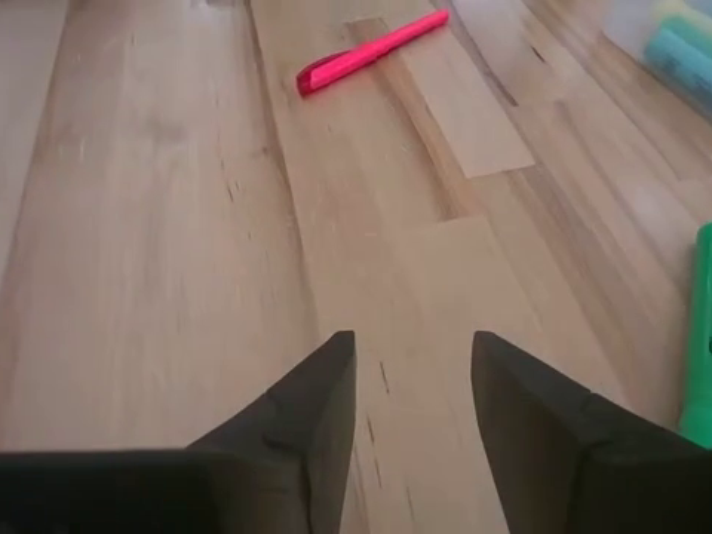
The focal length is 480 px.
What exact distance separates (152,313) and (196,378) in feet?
0.130

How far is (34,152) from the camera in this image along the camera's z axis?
0.278 m

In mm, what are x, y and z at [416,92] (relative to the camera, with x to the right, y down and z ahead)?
(38, -109, 300)

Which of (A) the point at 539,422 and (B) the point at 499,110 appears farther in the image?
(B) the point at 499,110

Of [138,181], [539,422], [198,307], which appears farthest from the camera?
[138,181]

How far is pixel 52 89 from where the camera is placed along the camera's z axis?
0.312 metres

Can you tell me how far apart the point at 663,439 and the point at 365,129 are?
0.804 feet

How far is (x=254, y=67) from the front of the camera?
1.054 ft

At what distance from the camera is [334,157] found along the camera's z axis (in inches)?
10.51

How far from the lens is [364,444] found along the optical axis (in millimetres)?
177

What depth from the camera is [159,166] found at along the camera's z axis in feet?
0.879

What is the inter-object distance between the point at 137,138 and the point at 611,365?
272 millimetres

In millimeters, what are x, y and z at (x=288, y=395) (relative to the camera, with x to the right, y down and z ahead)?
(-10, 19, 73)

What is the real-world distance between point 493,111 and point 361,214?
113mm

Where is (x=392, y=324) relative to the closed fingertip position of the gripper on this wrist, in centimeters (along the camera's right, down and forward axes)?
(0.1, 0.5, 9.7)

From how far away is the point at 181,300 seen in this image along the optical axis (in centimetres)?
21.7

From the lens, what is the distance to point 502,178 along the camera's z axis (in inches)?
9.98

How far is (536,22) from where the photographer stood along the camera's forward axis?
0.344 meters

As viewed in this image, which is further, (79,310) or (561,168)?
(561,168)

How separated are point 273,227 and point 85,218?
0.096m

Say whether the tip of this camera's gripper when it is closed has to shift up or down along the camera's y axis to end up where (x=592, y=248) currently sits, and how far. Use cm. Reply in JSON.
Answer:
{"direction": "up", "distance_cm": 2.8}

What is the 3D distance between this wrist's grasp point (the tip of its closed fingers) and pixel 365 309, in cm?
10.2

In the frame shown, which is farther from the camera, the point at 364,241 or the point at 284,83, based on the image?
the point at 284,83

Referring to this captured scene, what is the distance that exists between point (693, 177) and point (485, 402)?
233 millimetres

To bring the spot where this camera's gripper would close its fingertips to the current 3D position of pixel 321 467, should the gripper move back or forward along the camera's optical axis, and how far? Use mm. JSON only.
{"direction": "back", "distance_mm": 43}

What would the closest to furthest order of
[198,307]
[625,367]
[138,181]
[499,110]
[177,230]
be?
1. [625,367]
2. [198,307]
3. [177,230]
4. [138,181]
5. [499,110]

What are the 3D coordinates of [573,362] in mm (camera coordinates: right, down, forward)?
(88, 39, 192)
